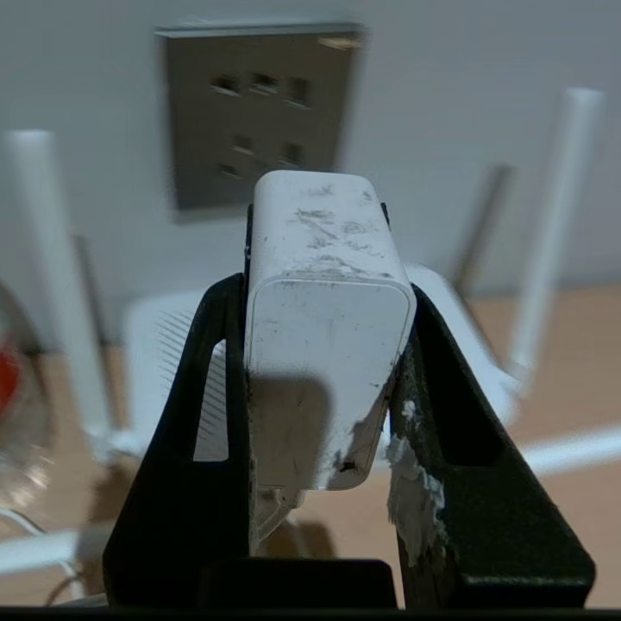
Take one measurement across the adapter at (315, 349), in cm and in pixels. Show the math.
Physical size ≈ 2.8 cm
Edges: (244, 345), (401, 355)
Size in pixels = √((401 - 244)² + (355 - 345)²) = 157 px
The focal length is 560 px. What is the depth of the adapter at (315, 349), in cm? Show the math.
Depth = focal length · physical size / size in pixels = 560 · 2.8 / 157 = 10.0 cm
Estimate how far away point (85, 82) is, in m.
0.246
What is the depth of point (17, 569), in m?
0.275
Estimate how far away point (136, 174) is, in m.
0.286
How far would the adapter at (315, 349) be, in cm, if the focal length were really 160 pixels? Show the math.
Depth = focal length · physical size / size in pixels = 160 · 2.8 / 157 = 2.9 cm
